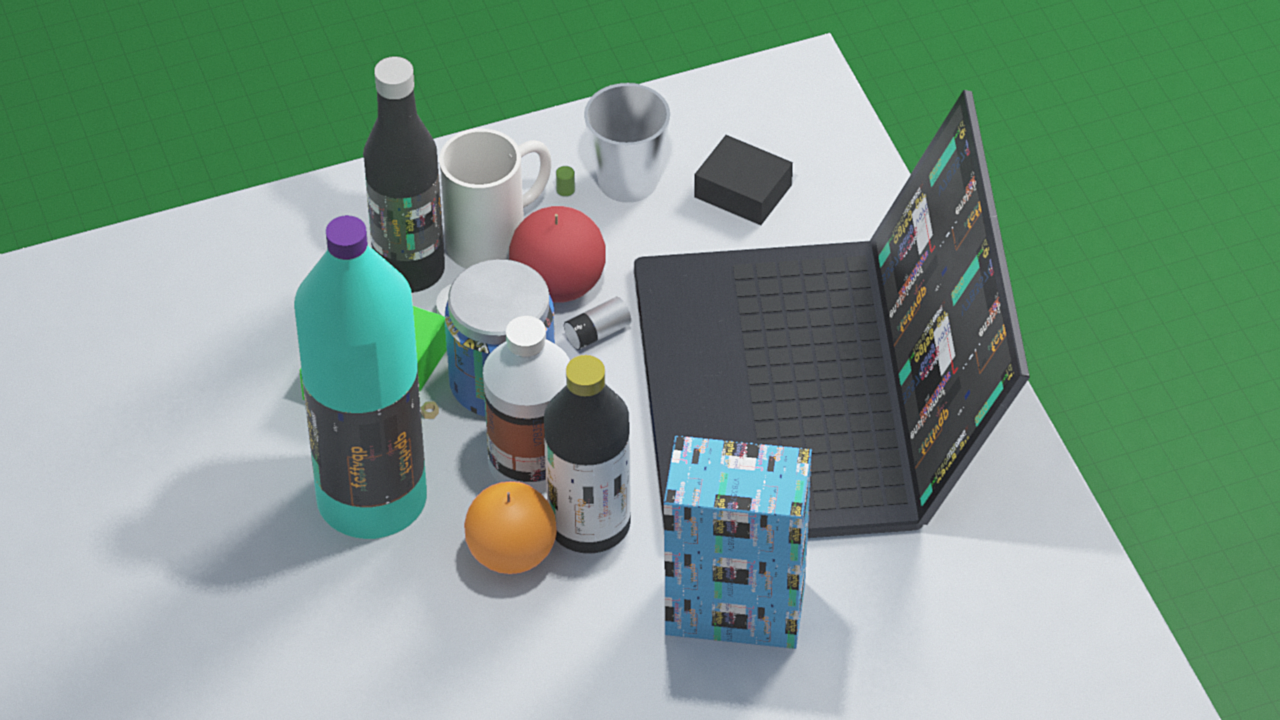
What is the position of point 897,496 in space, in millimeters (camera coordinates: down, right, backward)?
(107, 203, -2980)

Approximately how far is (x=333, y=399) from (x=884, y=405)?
46.9 centimetres

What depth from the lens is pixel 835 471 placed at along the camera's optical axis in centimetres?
299.8

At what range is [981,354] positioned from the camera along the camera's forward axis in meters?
2.909

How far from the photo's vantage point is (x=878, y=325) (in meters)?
3.097

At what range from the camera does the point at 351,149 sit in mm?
4458

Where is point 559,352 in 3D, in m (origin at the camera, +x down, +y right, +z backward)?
(-0.006, -0.062, -2.937)

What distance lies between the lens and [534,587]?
2940mm

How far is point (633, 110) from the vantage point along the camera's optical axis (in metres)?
3.197

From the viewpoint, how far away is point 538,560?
9.593 feet

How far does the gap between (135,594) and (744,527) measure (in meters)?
0.494

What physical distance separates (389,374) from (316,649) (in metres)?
0.230

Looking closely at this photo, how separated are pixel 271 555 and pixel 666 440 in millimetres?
327

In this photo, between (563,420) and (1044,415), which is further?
(1044,415)

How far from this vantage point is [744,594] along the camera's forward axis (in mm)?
2855

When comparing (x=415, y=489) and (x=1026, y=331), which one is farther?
(x=1026, y=331)

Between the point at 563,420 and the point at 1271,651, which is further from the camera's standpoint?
the point at 1271,651
